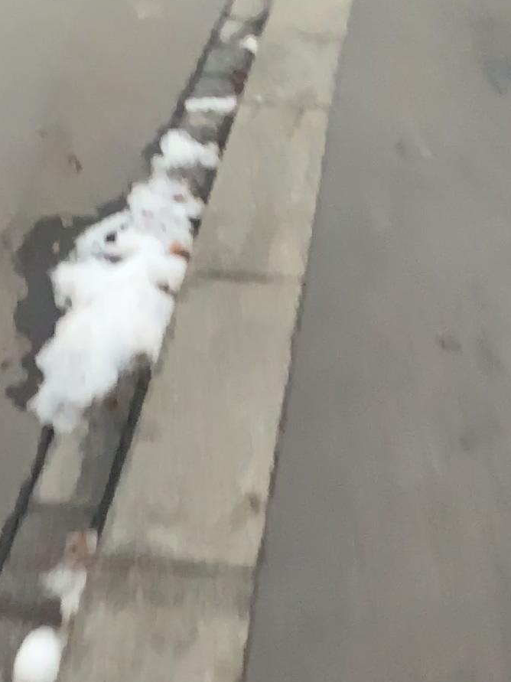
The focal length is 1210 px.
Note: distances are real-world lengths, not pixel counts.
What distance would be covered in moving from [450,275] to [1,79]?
1.56 meters

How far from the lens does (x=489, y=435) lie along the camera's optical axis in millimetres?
2020

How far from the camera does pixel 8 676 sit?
1725 millimetres

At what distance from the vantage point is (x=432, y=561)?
1.78 meters

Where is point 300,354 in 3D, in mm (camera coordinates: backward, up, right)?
(-2209, -26, 83)

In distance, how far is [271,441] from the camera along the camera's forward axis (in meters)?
2.01

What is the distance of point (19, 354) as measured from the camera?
7.65 ft

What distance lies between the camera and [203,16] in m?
3.84

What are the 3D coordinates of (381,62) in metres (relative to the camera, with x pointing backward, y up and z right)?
(-3.38, 0.78, 0.35)

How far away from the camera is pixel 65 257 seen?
2.61 m

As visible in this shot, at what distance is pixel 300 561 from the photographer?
1.78 meters

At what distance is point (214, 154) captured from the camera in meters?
2.99

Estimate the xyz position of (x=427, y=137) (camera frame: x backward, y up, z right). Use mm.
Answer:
(-2963, 503, 423)
